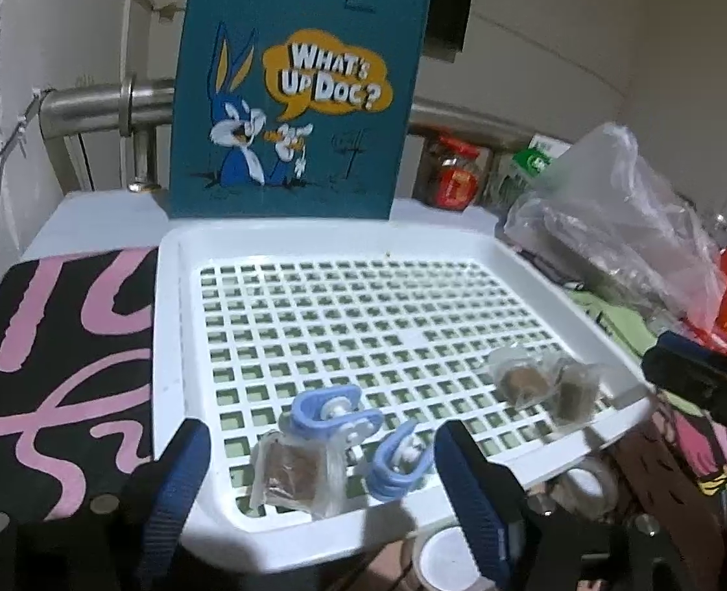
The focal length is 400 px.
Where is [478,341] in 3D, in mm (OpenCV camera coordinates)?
(84, 33, 281)

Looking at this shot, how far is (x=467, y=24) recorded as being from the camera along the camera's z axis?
4.828ft

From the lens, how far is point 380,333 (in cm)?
26.4

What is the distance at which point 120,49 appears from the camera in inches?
26.78

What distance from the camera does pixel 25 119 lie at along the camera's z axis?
0.275 metres

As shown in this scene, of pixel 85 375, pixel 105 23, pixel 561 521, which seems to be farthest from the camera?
pixel 105 23

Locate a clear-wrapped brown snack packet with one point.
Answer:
(294, 469)

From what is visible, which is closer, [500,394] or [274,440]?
[274,440]

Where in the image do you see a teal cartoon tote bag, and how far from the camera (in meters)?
(294, 95), 0.380 meters

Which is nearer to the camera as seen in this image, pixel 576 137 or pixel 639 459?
pixel 639 459

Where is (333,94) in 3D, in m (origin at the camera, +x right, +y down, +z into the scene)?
(-0.028, -0.219, 0.394)

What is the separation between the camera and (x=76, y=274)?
25.6cm

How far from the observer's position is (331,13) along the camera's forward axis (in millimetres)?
345

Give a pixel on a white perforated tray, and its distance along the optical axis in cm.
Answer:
[170,335], 18.4 cm

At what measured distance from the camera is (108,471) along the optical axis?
14.5 centimetres

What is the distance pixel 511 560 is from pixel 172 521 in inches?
2.99

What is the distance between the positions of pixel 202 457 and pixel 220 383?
10.2cm

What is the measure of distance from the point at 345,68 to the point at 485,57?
5.367ft

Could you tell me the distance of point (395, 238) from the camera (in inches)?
14.29

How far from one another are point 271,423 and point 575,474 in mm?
182
